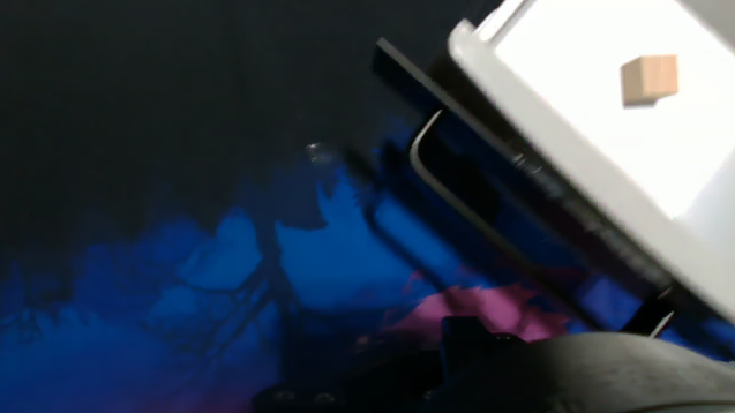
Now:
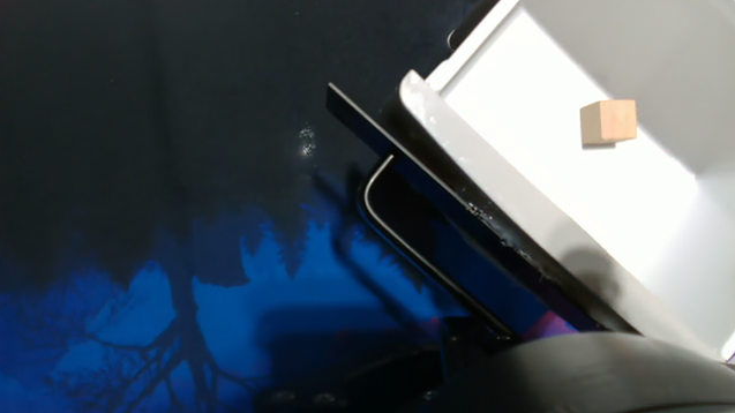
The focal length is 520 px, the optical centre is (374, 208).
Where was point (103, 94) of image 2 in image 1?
[181, 50]
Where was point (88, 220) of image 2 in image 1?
[174, 172]
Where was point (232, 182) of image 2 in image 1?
[306, 131]
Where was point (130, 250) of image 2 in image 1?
[215, 199]
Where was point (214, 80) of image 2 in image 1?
[283, 32]
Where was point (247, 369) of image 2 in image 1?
[330, 309]
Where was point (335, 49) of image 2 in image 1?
out of view
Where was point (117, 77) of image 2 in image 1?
[193, 34]
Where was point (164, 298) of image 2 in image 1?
[249, 243]
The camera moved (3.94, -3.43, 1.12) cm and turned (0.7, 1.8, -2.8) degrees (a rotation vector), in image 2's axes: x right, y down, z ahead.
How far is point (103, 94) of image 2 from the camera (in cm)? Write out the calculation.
Match in image 1: (181, 50)
Lens distortion: small
Without the rotation = (181, 50) rotated by (-0.7, -1.8, 2.8) degrees = (171, 45)
Disparity in x = 171 − 103 = 68 px
Pixels from centre = 171 − 374 = -203 px
Depth = (focal length × move right − pixels from centre × move ahead) ÷ disparity = (520 × 3.94 − (-203) × 1.12) ÷ 68 = (2048.8 − (-227.36)) ÷ 68 = 2276.16 ÷ 68 = 33.5 cm
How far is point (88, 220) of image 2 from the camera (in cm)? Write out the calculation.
Match in image 1: (174, 172)
Lens distortion: small
Without the rotation = (174, 172) rotated by (-0.7, -1.8, 2.8) degrees = (157, 168)
Disparity in x = 157 − 88 = 69 px
Pixels from centre = 157 − 374 = -217 px
Depth = (focal length × move right − pixels from centre × move ahead) ÷ disparity = (520 × 3.94 − (-217) × 1.12) ÷ 69 = (2048.8 − (-243.04)) ÷ 69 = 2291.84 ÷ 69 = 33.2 cm
